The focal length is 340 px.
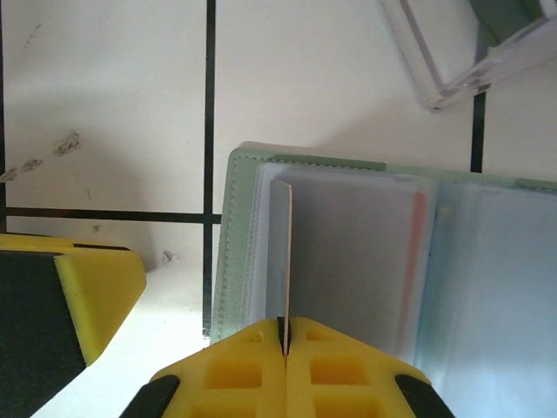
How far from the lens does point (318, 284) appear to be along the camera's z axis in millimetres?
125

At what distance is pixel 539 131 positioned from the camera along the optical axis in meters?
0.117

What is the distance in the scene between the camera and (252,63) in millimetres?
133

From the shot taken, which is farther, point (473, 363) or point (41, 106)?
point (41, 106)

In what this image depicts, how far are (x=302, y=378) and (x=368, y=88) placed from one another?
103 mm

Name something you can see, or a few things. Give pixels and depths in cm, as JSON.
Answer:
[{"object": "open card holder", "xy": [231, 261], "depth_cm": 13.5}]

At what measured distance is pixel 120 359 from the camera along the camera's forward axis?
0.490ft

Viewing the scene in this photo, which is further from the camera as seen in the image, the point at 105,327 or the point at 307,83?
the point at 307,83

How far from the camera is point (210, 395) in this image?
5.8 cm

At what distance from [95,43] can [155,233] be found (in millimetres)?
84

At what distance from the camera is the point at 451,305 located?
12.1 cm

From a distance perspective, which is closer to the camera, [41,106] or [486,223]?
[486,223]

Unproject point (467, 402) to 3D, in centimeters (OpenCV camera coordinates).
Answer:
(6.8, 6.8, 12.3)

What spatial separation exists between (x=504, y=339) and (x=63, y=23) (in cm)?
21.4

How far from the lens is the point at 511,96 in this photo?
11.8 cm

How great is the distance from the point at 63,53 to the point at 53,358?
0.409 feet

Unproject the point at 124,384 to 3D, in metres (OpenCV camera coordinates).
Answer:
(-0.068, 0.075, 0.150)

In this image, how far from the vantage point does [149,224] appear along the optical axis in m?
0.144
